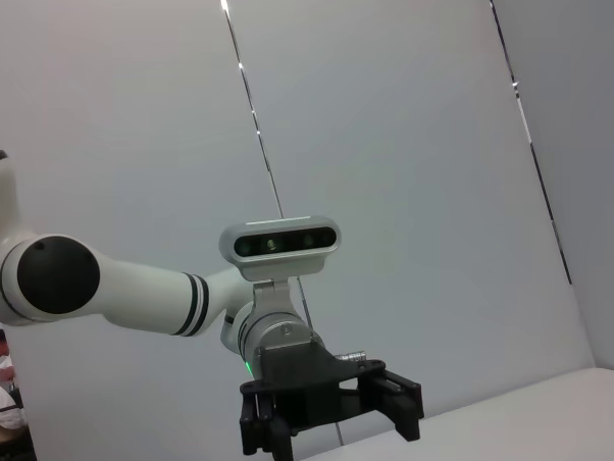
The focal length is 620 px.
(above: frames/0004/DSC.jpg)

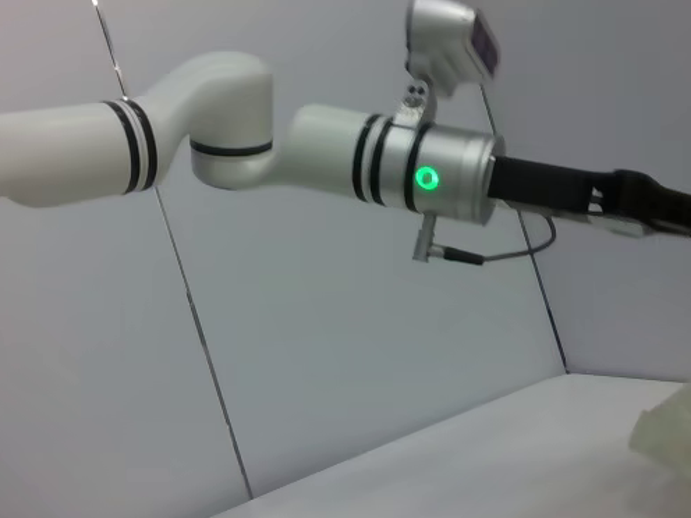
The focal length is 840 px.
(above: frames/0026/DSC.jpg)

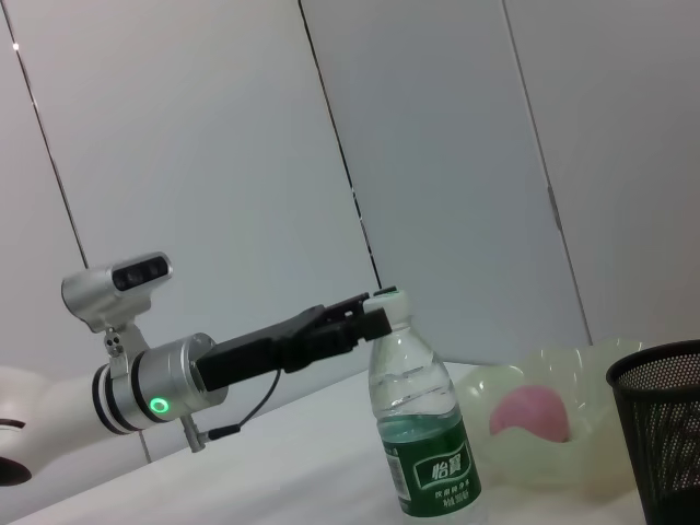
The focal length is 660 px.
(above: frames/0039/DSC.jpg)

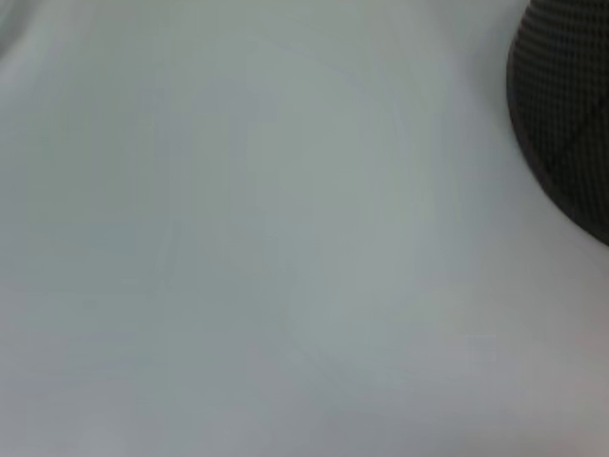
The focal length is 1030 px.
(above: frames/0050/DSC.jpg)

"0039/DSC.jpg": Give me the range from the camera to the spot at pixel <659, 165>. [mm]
approximately 575 mm
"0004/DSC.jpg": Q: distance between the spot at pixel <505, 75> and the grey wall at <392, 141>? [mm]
approximately 204 mm
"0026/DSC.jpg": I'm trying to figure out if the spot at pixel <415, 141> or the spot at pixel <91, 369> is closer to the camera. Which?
the spot at pixel <415, 141>
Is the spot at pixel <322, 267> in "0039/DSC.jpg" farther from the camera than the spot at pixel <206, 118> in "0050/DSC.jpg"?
yes
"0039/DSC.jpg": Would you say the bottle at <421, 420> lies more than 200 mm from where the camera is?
yes
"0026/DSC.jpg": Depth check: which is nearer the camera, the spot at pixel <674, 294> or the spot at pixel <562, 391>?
the spot at pixel <674, 294>
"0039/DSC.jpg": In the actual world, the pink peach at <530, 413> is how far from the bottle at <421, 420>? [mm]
approximately 149 mm
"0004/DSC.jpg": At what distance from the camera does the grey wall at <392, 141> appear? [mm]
approximately 929 mm
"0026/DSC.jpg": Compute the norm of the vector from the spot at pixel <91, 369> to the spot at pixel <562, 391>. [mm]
approximately 509 mm
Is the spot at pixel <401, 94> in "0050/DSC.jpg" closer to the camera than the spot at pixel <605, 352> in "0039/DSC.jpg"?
yes
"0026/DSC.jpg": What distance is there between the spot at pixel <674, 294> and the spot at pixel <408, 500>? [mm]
approximately 319 mm
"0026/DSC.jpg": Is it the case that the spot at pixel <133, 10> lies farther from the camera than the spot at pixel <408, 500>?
yes
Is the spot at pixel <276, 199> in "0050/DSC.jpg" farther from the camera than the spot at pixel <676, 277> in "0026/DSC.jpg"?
no
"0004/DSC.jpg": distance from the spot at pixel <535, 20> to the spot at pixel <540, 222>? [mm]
approximately 293 mm
